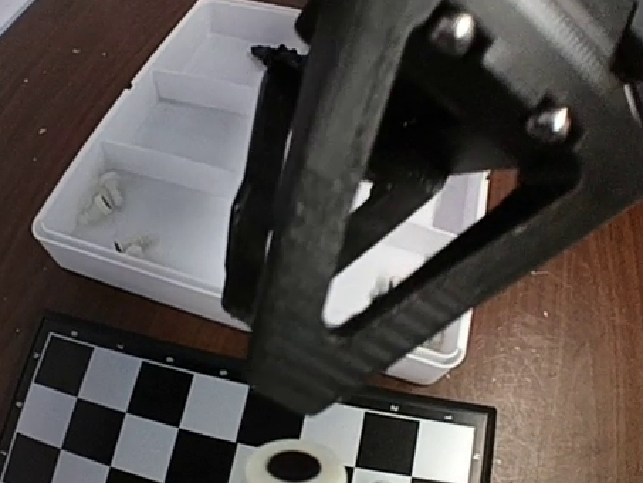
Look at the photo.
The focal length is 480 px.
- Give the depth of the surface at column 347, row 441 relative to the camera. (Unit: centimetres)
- 23.8 cm
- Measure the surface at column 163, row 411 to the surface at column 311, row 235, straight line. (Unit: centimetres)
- 20.9 cm
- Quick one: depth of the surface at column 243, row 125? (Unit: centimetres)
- 36.2 cm
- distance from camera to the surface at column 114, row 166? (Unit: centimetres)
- 32.9 cm
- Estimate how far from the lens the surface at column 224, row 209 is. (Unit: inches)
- 12.6 in
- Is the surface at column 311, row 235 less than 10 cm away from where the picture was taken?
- yes
